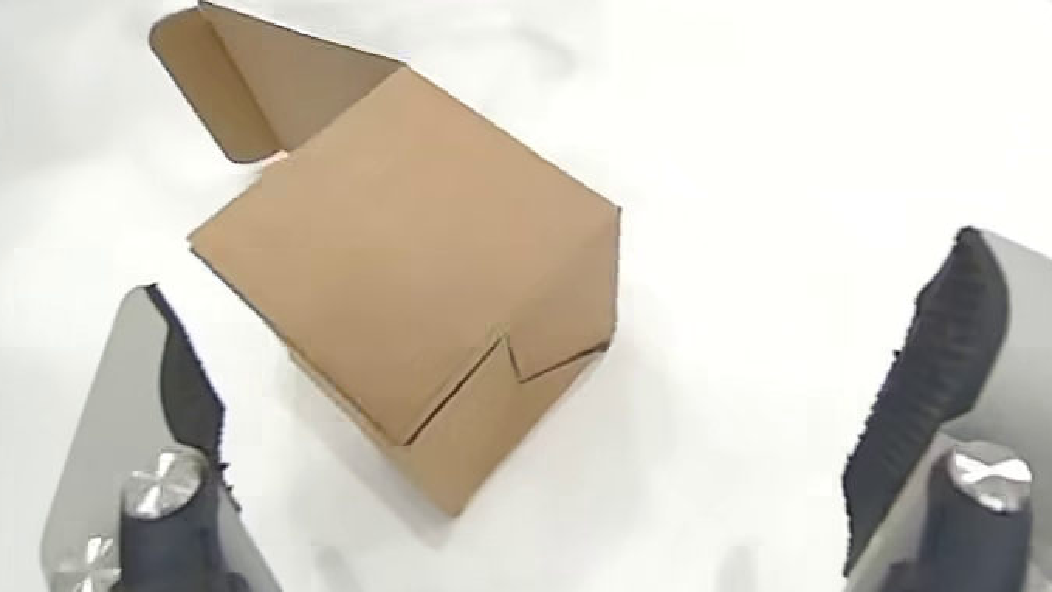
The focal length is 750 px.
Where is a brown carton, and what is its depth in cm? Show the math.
Pixel: (440, 275)
Edge pixels: (265, 316), (456, 100)
Size in the image = √((456 - 265)² + (316 - 100)²) = 288 px
Actual size ≈ 7.7 cm
Distance = focal length · actual size / size in the image = 750 · 7.7 / 288 = 20.1 cm
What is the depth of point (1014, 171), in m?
0.298
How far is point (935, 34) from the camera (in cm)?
34.0
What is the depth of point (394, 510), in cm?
23.3
